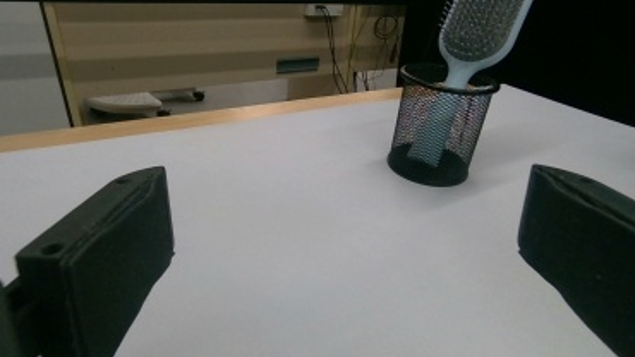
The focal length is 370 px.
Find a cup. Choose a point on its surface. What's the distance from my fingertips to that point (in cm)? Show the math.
Where the fingertips would meet: pixel (336, 182), depth ~ 11.4 cm
Cup: pixel (441, 114), depth ~ 32.6 cm
Forward = object depth - fingertip depth = 32.6 - 11.4 = 21.2 cm
Right of the fingertips ~ 11.1 cm
Down from the fingertips ~ -4.6 cm
Distance = sqrt(forward**2 + right**2 + down**2) = sqrt(21.2**2 + 11.1**2 + (-4.6)**2) = 24.4 cm
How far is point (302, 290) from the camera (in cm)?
23.5
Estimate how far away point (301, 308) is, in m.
0.223
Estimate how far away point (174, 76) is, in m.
1.437
